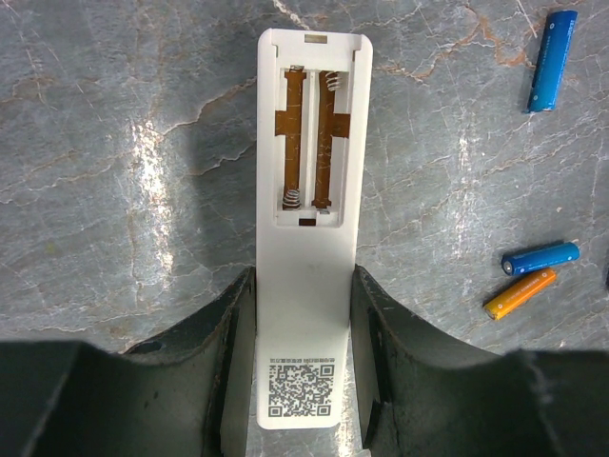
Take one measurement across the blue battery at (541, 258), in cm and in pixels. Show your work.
Physical span ≈ 4.5 cm
Edge pixels: (503, 267), (578, 251)
Apparent span = √((578 - 503)² + (267 - 251)²) = 77 px
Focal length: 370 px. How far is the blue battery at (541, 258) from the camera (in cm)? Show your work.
Distance = focal length · physical span / apparent span = 370 · 4.5 / 77 = 21.6 cm
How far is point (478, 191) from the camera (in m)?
0.191
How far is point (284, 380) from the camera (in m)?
0.144
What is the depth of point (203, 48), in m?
0.143
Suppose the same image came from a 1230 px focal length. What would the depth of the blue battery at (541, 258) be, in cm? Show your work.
Distance = focal length · physical span / apparent span = 1230 · 4.5 / 77 = 71.9 cm
